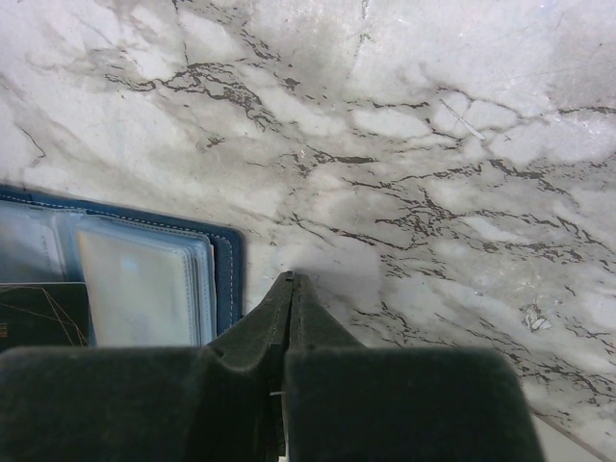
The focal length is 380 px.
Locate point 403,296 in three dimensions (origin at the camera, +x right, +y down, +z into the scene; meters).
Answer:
(0.035, 0.024, 0.143)

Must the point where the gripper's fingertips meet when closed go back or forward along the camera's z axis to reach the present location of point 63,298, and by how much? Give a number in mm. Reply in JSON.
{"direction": "forward", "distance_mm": 19}

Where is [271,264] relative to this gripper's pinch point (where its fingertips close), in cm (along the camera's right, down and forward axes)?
(-1.0, -0.7, 0.3)

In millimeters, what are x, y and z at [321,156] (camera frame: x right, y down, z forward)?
(4, -27, 131)

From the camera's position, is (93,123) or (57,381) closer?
(57,381)

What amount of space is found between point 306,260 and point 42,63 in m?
0.128

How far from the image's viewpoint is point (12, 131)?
0.530 ft

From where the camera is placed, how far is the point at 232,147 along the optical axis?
138mm

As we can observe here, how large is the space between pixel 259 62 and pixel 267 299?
0.254 feet

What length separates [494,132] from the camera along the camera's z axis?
114 mm

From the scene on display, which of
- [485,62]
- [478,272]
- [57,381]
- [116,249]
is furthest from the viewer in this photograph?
[116,249]

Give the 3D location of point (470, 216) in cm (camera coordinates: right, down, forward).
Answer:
(5.3, -0.6, 12.5)

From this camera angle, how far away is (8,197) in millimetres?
177

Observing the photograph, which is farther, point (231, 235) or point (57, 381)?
point (231, 235)

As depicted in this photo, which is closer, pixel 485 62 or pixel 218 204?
pixel 485 62

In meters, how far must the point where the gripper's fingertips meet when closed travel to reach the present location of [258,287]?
0.019

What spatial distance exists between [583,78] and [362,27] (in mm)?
64

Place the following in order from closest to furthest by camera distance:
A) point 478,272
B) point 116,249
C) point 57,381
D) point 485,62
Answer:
point 57,381, point 485,62, point 478,272, point 116,249

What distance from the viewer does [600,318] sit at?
4.97 inches

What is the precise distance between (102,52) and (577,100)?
0.158 metres

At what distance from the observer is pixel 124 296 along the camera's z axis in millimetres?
164

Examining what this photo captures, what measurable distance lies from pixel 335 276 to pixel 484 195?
61mm

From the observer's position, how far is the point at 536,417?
0.480ft

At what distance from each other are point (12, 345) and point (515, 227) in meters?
0.211

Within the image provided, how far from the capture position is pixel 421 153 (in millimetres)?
122

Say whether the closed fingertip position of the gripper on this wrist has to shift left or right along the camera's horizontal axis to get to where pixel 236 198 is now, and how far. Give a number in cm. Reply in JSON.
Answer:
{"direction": "left", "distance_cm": 2.3}

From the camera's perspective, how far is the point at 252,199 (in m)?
0.144
